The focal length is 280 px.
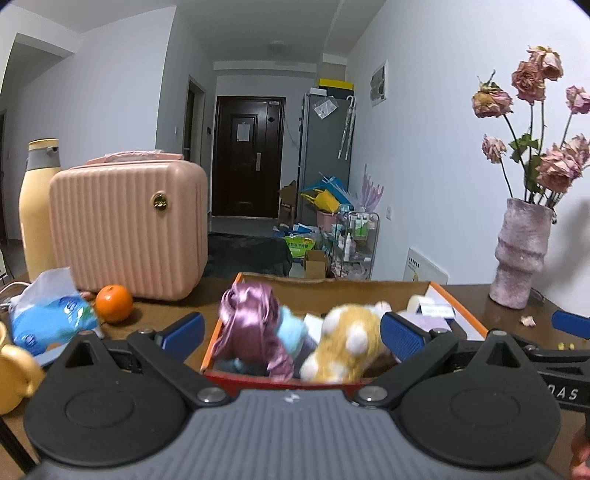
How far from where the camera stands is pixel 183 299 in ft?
1.517

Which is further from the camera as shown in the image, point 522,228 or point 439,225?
point 439,225

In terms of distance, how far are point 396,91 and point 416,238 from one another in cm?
106.6

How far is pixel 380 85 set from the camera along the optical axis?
1.886 m

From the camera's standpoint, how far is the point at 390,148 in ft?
5.968

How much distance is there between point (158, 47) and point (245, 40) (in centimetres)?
149.8

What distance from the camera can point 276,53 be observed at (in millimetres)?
3480

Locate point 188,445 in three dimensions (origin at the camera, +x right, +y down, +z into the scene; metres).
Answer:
(-0.020, 0.038, 0.041)

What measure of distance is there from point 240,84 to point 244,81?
0.086 metres

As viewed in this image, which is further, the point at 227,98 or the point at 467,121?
the point at 227,98

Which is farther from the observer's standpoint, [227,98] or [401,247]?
[227,98]

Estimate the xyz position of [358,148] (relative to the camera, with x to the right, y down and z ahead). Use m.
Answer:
(0.653, -0.978, 2.598)

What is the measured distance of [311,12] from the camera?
218.6 cm

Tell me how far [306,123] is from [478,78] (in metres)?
2.171

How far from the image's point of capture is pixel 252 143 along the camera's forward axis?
4451 millimetres

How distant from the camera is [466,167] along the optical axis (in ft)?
3.212

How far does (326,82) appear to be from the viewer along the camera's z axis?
109.25 inches

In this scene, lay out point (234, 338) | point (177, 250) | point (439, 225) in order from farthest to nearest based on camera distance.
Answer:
point (439, 225)
point (177, 250)
point (234, 338)

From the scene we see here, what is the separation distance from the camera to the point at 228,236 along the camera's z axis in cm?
128.7

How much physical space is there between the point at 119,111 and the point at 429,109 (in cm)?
272.2

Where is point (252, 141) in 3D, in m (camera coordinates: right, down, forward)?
(-0.705, -1.788, 4.439)

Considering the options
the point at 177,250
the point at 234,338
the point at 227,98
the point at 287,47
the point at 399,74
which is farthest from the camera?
the point at 227,98

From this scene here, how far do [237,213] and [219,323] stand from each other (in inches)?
183.21
